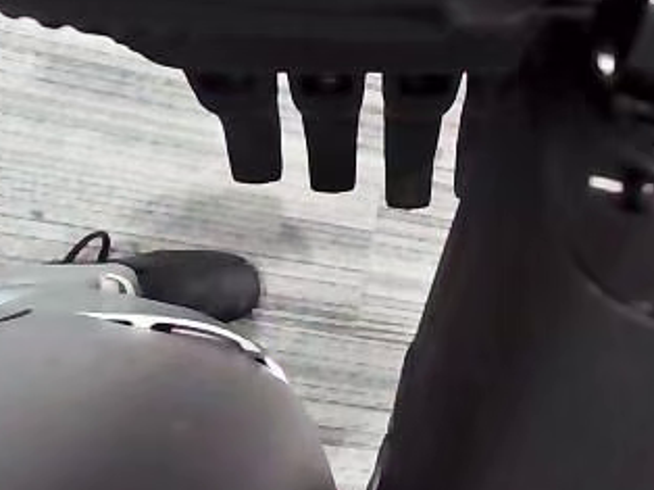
The point at (409, 393) — depth?
[A] 2.3 centimetres
[B] 4.3 centimetres
[C] 8.1 centimetres
[D] 1.2 centimetres
C
the depth at the point at (126, 157)?
[A] 32.2 centimetres
[B] 58.3 centimetres
B
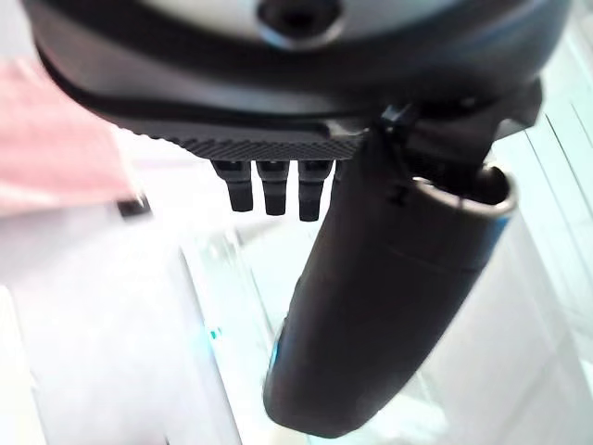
The point at (69, 393) — depth?
[A] 49.2 centimetres
[B] 74.5 centimetres
A
the depth at the point at (15, 391)?
[A] 77.5 centimetres
[B] 39.9 centimetres
B
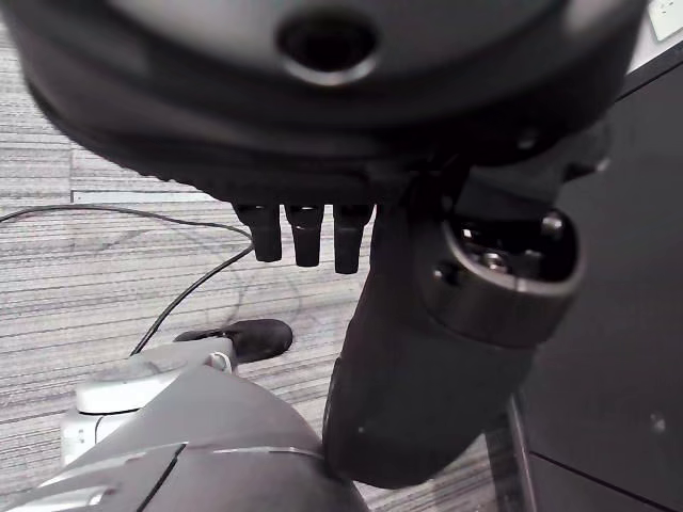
The point at (183, 481) — depth?
[A] 7.8 centimetres
[B] 16.4 centimetres
A
the depth at the point at (131, 318)?
[A] 49.1 centimetres
[B] 176.9 centimetres
[C] 93.2 centimetres
A
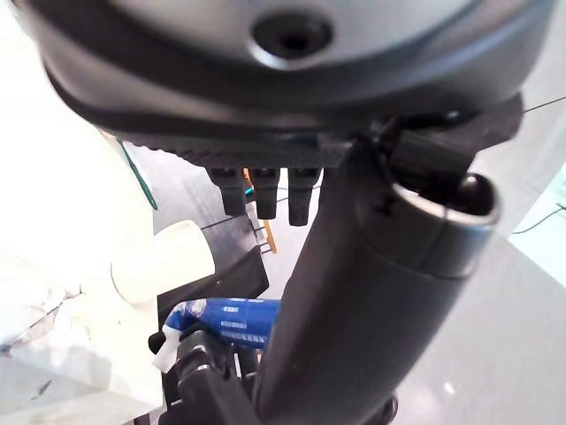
The point at (304, 383) — depth?
[A] 8.3 centimetres
[B] 3.8 centimetres
[C] 18.0 centimetres
[D] 1.7 centimetres
A
the depth at the point at (71, 150)?
[A] 83.8 centimetres
[B] 17.5 centimetres
[C] 38.3 centimetres
C
